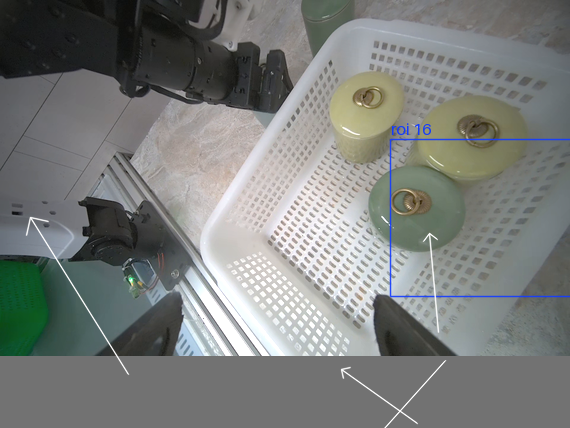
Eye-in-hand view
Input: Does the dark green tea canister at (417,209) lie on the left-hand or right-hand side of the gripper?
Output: Right
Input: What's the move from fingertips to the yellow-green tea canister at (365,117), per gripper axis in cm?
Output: Right: 10.0 cm, up: 5.2 cm, forward: 17.5 cm
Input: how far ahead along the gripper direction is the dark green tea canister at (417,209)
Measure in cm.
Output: Approximately 9.7 cm
